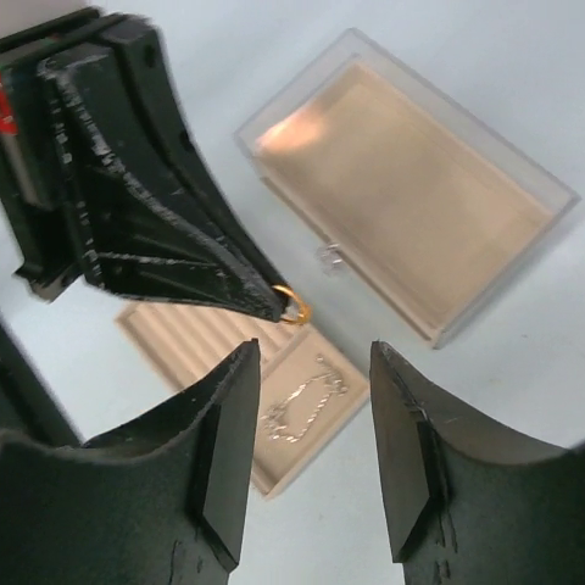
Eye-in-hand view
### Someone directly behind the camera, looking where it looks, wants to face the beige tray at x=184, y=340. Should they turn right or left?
left

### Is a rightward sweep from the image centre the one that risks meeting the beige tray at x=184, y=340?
no

